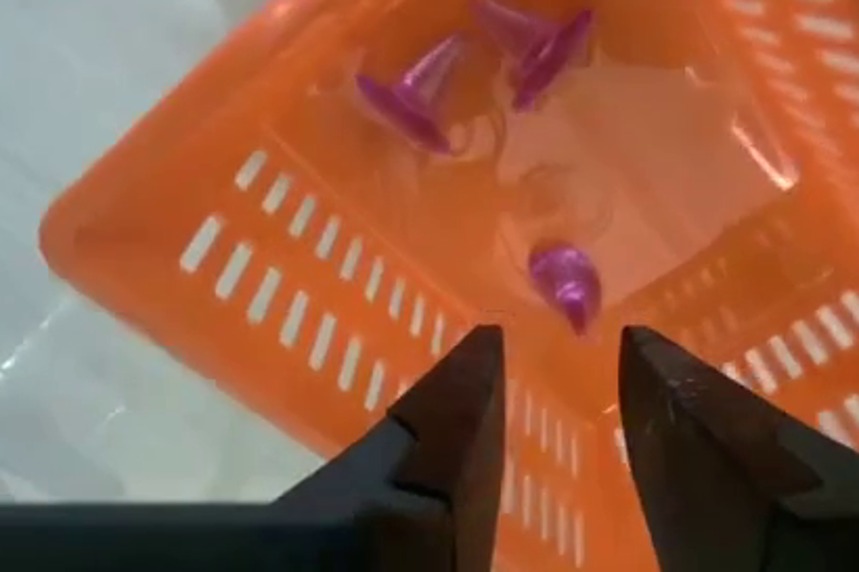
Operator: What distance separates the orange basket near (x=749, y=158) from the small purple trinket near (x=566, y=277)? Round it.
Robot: 5 centimetres.
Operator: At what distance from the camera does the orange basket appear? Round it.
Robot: 16 centimetres.
